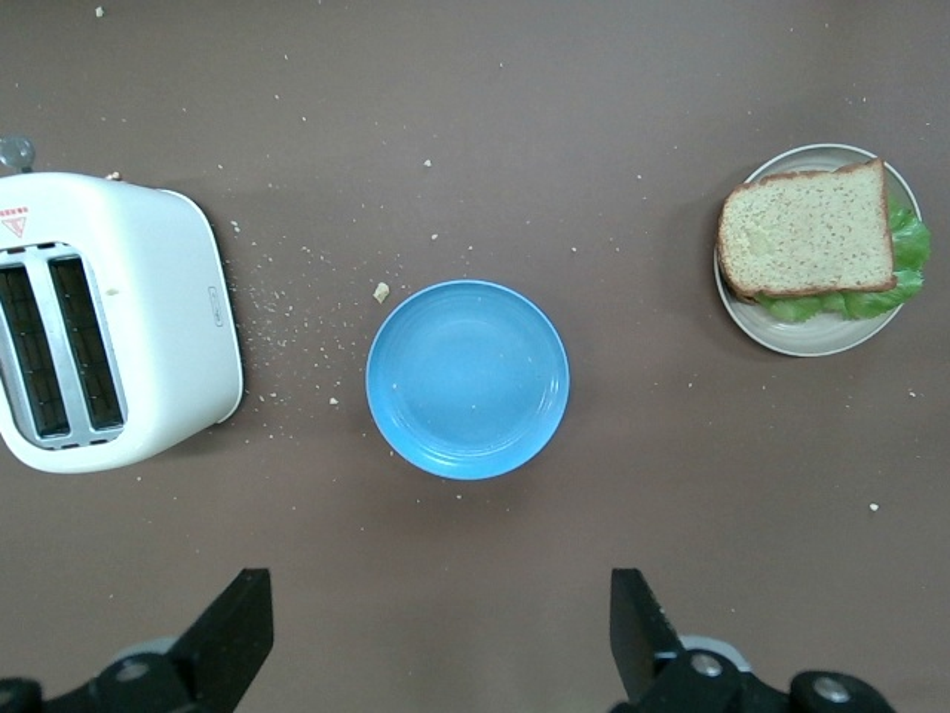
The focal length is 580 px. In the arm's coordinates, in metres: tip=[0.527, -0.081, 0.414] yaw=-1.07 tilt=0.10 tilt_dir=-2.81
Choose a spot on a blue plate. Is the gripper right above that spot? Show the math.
Blue plate: pixel (466, 370)
Going straight down, the gripper lands at: (476, 347)
Error right in the picture ≈ -0.011 m
Error up in the picture ≈ -0.024 m
Picture right, in the arm's axes = (cos(yaw), sin(yaw)) = (cos(-1.07), sin(-1.07)) = (0.480, -0.877)
Picture up, in the arm's axes = (-sin(yaw), cos(yaw)) = (0.877, 0.480)
Move = error right × picture right + error up × picture up = -0.011 × (0.480, -0.877) + (-0.024) × (0.877, 0.480) = (-0.026, -0.002) m
Goal = tip + move = (0.527, -0.081) + (-0.026, -0.002) = (0.501, -0.083) m
Distance to move = √((-0.026)² + (-0.002)²) = 0.026 m
Lined up (within 0.02 m)? 0.026 ≥ 0.02, so no
